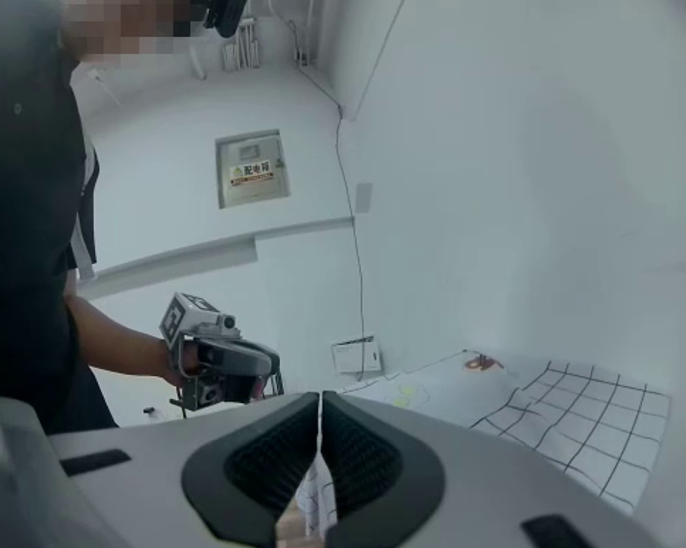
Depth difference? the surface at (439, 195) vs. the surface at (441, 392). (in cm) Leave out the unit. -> 31
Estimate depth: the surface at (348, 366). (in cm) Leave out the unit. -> 131
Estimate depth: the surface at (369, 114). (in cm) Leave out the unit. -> 109
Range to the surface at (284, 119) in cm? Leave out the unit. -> 135
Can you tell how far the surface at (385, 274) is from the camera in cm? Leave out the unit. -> 126
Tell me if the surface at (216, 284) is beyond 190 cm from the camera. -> no
